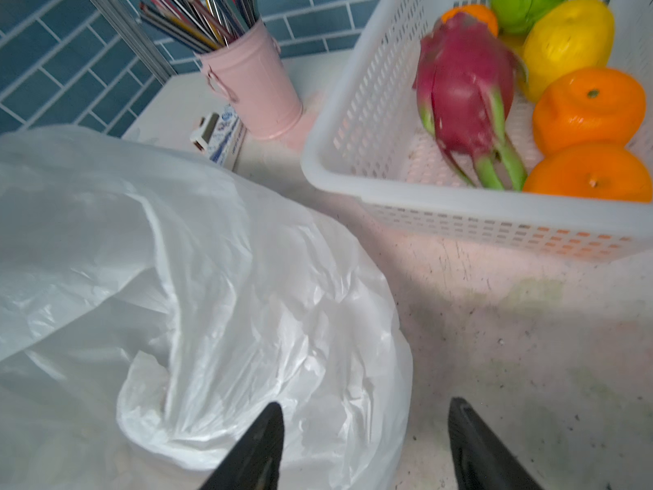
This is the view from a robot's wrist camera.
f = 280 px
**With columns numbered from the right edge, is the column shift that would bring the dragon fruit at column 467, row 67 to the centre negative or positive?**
positive

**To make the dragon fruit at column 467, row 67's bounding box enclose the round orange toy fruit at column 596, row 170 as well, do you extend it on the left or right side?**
right

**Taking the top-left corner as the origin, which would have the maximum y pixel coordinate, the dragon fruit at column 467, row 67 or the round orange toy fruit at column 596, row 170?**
the round orange toy fruit

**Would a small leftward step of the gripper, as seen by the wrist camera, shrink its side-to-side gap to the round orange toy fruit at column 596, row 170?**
no

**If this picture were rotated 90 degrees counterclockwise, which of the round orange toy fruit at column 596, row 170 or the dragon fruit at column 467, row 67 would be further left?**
the dragon fruit

